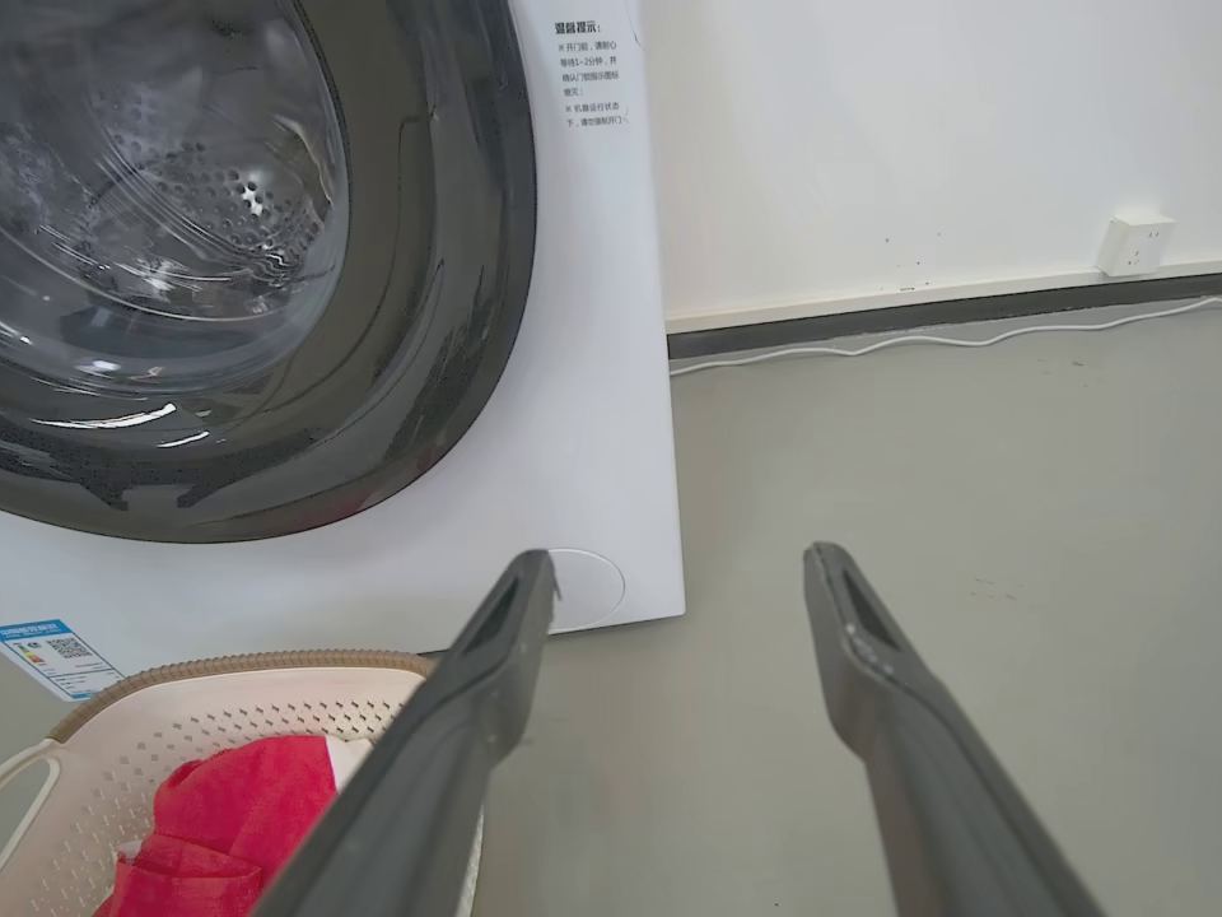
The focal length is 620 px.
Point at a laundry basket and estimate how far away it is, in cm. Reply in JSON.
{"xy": [187, 711], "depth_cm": 46.5}
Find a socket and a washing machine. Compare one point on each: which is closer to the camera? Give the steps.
Socket: at (1137, 231), depth ≈ 101.2 cm
Washing machine: at (260, 326), depth ≈ 37.7 cm
Depths: 37.7 < 101.2
Closer to the camera: washing machine
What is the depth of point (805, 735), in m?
0.541
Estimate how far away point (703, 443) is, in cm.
89.6
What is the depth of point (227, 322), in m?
0.378
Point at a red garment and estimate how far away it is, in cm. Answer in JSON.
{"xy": [243, 800], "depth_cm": 44.4}
